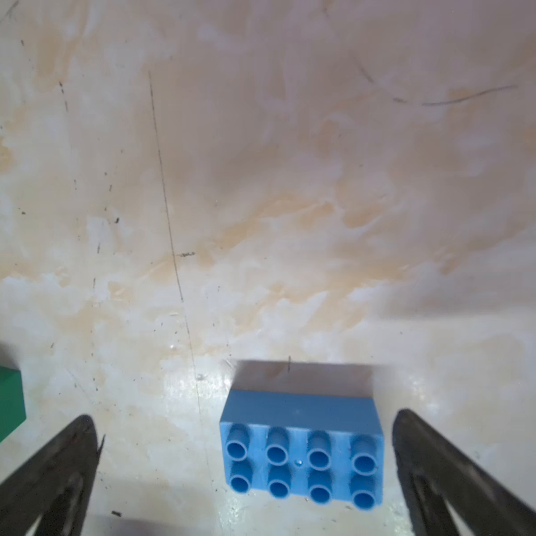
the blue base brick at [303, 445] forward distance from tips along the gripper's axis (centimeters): 1
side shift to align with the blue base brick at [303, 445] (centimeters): 2 right
